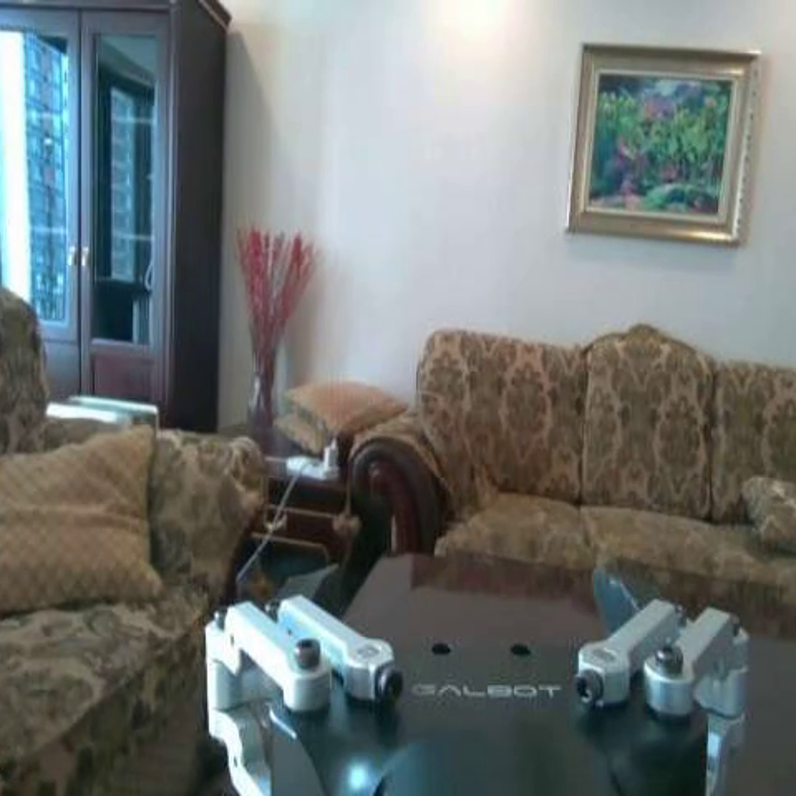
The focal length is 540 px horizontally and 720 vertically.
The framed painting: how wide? 2.6 ft
